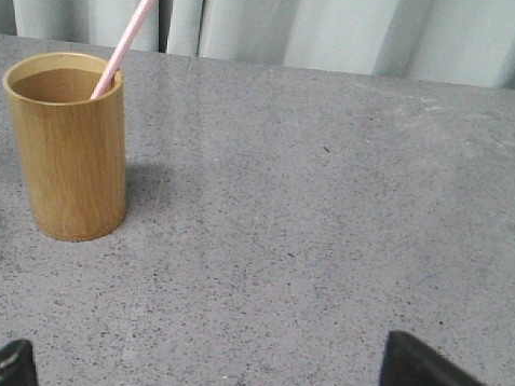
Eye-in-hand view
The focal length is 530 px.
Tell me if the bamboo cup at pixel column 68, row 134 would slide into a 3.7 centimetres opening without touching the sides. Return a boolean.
false
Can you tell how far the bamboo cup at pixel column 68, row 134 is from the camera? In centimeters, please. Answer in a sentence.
The depth is 36 centimetres.
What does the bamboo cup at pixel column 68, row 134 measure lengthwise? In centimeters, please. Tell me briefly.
About 15 centimetres, I think.
